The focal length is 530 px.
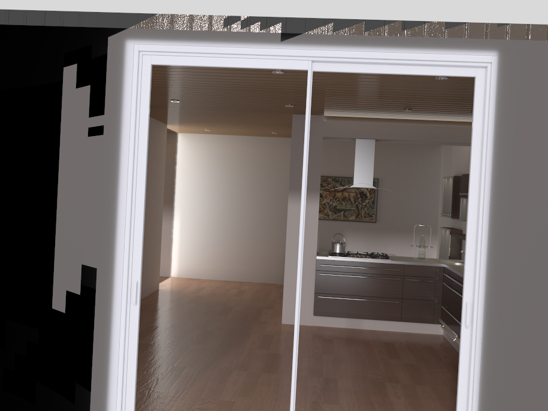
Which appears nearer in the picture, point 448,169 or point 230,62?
point 230,62

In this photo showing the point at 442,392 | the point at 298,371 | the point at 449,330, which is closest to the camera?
the point at 449,330

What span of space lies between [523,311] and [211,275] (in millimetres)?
7214

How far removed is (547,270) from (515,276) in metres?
0.19

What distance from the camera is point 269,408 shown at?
4.16 meters

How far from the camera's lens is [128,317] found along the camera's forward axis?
350 cm

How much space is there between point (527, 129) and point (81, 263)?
9.70 ft

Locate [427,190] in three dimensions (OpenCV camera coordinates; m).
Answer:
(2.77, -0.27, 9.56)

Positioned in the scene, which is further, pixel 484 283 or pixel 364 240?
pixel 364 240

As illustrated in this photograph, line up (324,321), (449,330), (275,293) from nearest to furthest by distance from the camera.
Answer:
(449,330)
(324,321)
(275,293)

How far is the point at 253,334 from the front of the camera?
6283 mm

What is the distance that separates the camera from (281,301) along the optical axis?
8.30m

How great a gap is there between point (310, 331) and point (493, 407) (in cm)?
342

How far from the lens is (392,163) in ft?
31.5

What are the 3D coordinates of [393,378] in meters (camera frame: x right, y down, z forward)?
(1.13, 1.62, 5.00)

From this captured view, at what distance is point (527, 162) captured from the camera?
10.6ft

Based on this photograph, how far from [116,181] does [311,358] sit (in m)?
3.00

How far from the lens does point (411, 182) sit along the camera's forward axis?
957 centimetres

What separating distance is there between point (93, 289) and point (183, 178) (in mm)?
6546

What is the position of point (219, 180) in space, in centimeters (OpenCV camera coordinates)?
(-101, -47, 987)

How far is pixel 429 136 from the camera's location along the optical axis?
6.66 m

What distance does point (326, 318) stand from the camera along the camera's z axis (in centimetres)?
682

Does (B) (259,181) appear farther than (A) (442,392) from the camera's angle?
Yes
